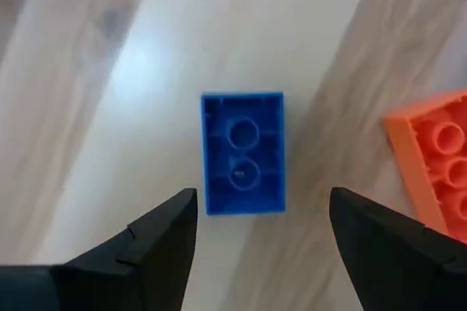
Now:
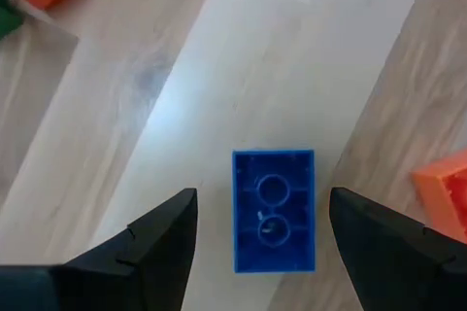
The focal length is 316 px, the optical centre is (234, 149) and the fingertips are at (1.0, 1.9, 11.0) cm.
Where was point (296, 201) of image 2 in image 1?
[266, 145]
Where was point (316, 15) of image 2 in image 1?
out of view
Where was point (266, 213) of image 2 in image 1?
[236, 158]
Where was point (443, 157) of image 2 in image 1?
[413, 100]
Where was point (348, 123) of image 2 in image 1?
[319, 67]
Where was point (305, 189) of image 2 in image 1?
[275, 132]
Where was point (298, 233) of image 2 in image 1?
[268, 177]
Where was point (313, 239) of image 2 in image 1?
[283, 182]
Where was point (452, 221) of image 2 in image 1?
[418, 161]
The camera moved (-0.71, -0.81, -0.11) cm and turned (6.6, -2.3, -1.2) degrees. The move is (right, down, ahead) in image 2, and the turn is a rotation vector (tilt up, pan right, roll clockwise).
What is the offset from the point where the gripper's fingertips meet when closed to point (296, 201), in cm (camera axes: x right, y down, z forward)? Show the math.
Same point in image 1: (266, 145)
Lens distortion: small
Without the rotation = (266, 145) rotated by (-6.6, 2.3, 1.2) degrees = (279, 182)
Shift in y = 182 − 201 = -19 px
Pixels from centre = 182 − 149 = 33 px
Depth = (focal length × move down − pixels from centre × move ahead) / shift = (316 × (-0.81) − 33 × (-0.11)) / (-19) = (-255.96 − (-3.63)) / (-19) = -252.33 / (-19) = 13.3 cm
Right of the camera = (x − centre x) × depth / focal length = (296 − 234) × 13.3 / 316 = 2.6 cm
Down from the camera = (y − centre y) × depth / focal length = (201 − 149) × 13.3 / 316 = 2.2 cm
From the fingertips = (right, down, depth) − fingertips = (2.6, 2.2, 13.3) − (1.0, 1.9, 11.0) = (1.6, 0.3, 2.3) cm
Between the fingers? no
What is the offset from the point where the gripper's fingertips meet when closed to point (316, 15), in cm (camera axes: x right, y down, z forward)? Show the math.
Same point in image 1: out of view, so can't triangulate
Depth ≈ 14.6 cm
Right of the camera ≈ 3.9 cm
Down from the camera ≈ -6.3 cm
From the fingertips = (right, down, depth) − fingertips = (3.9, -6.3, 14.6) − (1.0, 1.9, 11.0) = (2.9, -8.2, 3.6) cm
Between the fingers? no
